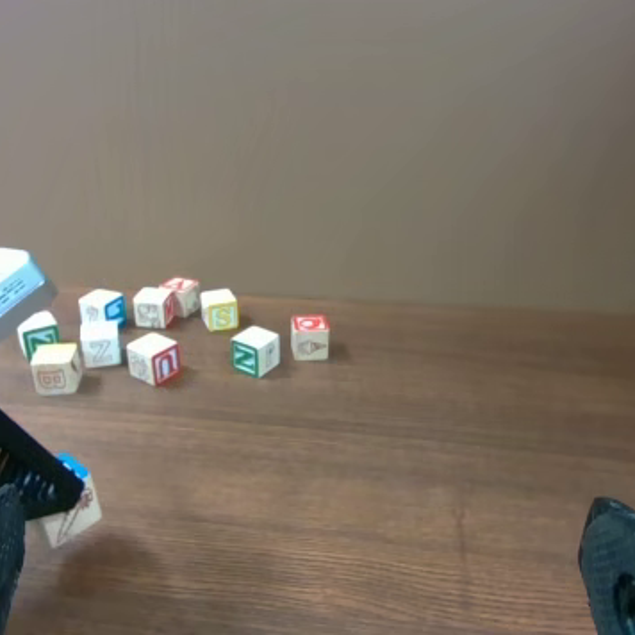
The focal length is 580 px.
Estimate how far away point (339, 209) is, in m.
0.595
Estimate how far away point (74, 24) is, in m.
0.539
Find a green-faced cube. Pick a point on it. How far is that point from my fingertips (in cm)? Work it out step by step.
Where the fingertips would meet: at (301, 524), depth ≈ 9.5 cm
Green-faced cube: at (255, 346), depth ≈ 47.9 cm
Ahead = object depth - fingertip depth = 47.9 - 9.5 = 38.4 cm
Right of the fingertips ≈ -3.9 cm
Down from the fingertips ≈ -0.6 cm
Total distance = sqrt(ahead^2 + right^2 + down^2) = sqrt(38.4^2 + (-3.9)^2 + (-0.6)^2) = 38.6 cm
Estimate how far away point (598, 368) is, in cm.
51.1
